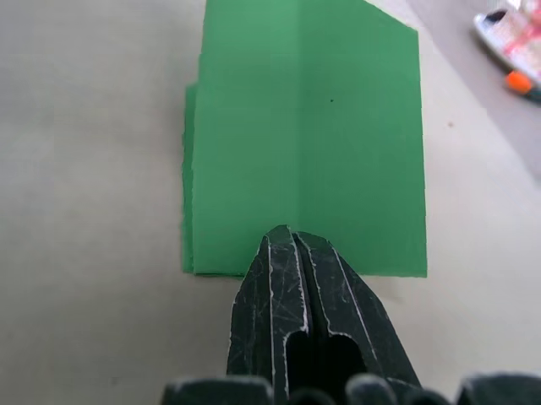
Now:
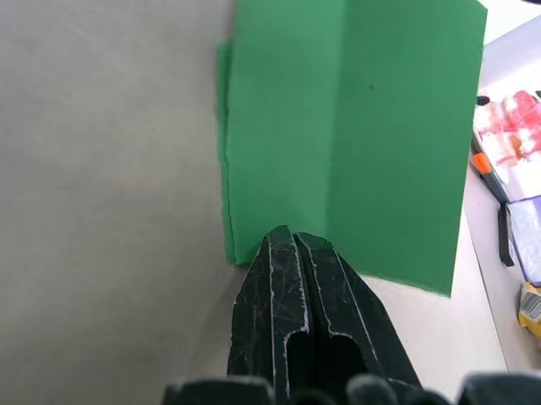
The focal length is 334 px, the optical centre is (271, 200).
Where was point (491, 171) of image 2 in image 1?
[536, 85]
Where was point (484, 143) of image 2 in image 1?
[515, 57]
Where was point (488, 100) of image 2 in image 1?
[505, 11]
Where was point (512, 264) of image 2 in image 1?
out of view
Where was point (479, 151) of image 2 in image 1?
[513, 69]
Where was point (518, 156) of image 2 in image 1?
out of view
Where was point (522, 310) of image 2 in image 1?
out of view
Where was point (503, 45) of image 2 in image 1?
out of view
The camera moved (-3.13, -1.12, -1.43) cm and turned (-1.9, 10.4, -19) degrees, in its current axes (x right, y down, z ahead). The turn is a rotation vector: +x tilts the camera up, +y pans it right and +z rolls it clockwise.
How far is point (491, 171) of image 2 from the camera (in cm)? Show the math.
Match in image 1: (536, 85)
Lens distortion: small
Without the rotation = (536, 85) rotated by (1.9, -10.4, 19) degrees = (472, 161)
Shift in x = 472 − 491 = -19 px
Pixels from centre = 472 − 271 = 201 px
Depth = (focal length × move right − pixels from centre × move ahead) ÷ shift = (334 × (-3.13) − 201 × (-1.43)) ÷ (-19) = (-1045.42 − (-287.43)) ÷ (-19) = -757.99 ÷ (-19) = 39.9 cm
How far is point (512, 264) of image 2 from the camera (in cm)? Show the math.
Match in image 1: out of view, so can't triangulate
Estimated depth ≈ 35.3 cm
